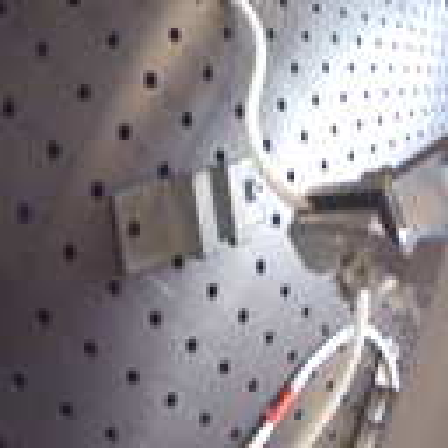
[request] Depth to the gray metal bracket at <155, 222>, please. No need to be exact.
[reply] 18 cm.
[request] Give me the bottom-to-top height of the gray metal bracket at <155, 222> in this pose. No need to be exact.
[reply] 3 cm.
